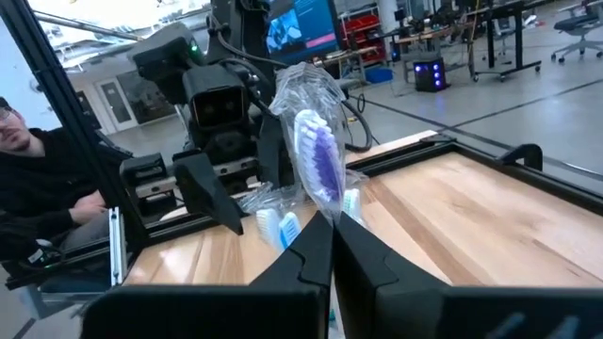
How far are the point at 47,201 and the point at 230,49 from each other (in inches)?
50.70

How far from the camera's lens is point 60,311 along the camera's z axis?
51.07 inches

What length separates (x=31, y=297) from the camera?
4.048 ft

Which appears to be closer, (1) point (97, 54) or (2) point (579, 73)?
(2) point (579, 73)

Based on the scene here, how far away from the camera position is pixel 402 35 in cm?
528.9

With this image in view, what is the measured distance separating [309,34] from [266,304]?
1.049m

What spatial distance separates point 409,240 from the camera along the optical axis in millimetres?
458

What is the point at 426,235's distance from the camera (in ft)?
1.498

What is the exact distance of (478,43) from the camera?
499.7 centimetres

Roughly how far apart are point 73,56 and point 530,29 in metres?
7.464

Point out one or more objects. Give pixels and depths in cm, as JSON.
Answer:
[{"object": "wrapped purple brush", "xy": [318, 165], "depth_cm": 9.9}, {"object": "person", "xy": [42, 188], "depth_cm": 124.0}]

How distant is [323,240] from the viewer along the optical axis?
7.9 centimetres

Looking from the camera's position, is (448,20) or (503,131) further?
(448,20)

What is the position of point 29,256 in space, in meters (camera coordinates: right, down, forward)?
(-0.578, 0.182, 0.643)

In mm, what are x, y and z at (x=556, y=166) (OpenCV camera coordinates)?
(1779, -31, 2119)

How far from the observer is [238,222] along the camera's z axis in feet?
0.754

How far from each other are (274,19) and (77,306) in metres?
1.410

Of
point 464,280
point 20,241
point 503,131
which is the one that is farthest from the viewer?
point 503,131
